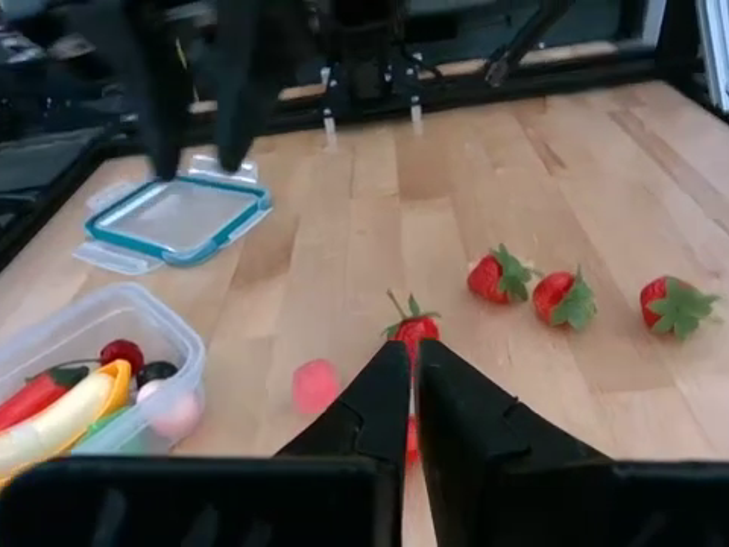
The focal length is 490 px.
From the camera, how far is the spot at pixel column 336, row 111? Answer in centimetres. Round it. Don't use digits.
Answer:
sixty centimetres
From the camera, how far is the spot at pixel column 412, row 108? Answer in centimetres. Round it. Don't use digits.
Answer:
sixty centimetres
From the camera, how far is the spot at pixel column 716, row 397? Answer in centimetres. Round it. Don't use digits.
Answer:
twenty-five centimetres
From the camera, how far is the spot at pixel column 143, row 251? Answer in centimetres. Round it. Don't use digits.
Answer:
forty-four centimetres
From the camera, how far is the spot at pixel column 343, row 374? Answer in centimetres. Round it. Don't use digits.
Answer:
thirty centimetres
